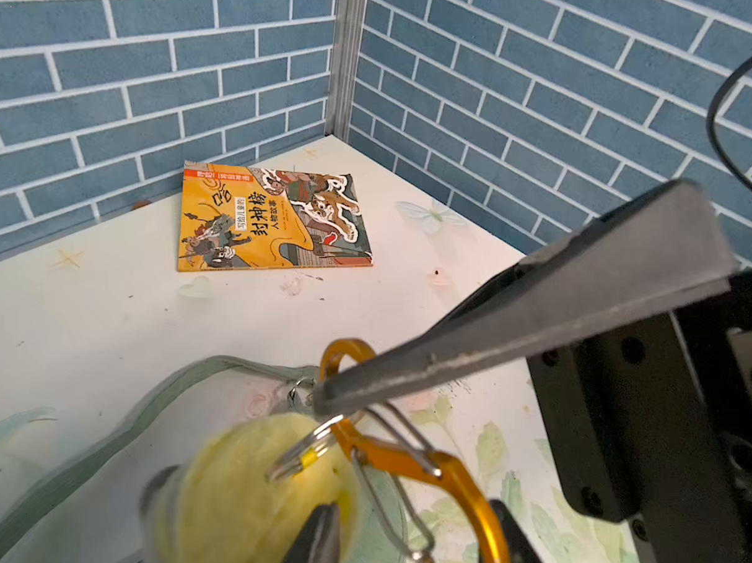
Estimate the distance between the camera and the orange carabiner at [477, 511]. In cm, please. Tell me briefly.
That's 8 centimetres.
Is the orange carabiner at [477, 511] sitting left or right of the fingertips? Tell me briefly.
Right for the orange carabiner at [477, 511].
